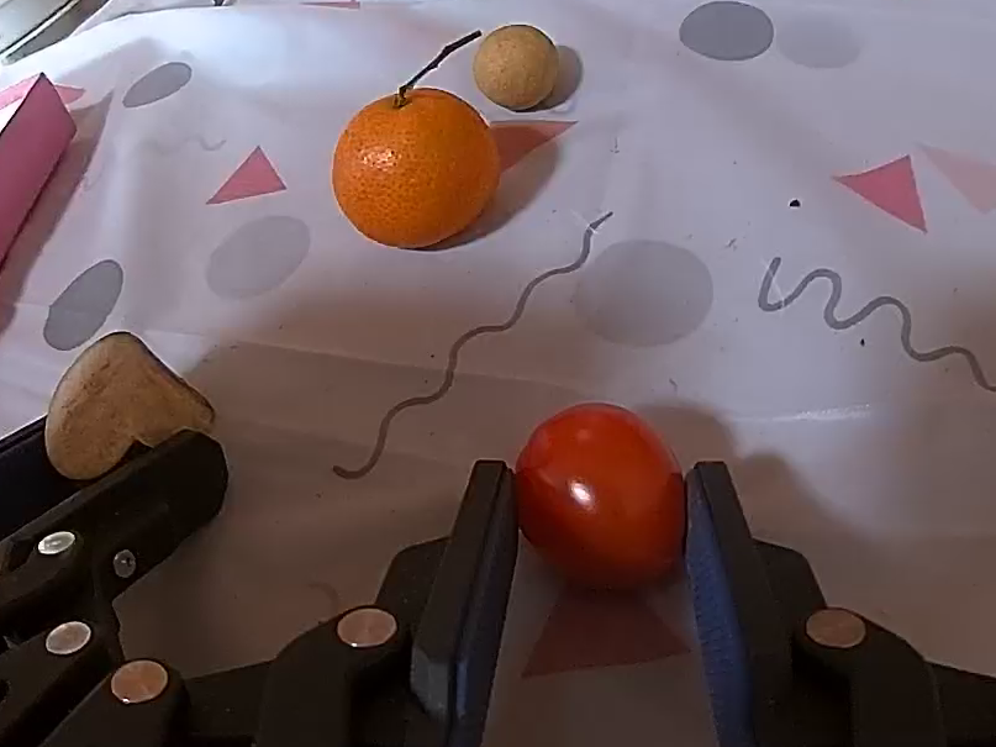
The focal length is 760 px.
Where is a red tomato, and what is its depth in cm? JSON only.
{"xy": [604, 513], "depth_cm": 11.0}
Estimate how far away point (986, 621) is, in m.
0.105
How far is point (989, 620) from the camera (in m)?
0.104
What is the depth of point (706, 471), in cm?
11.4
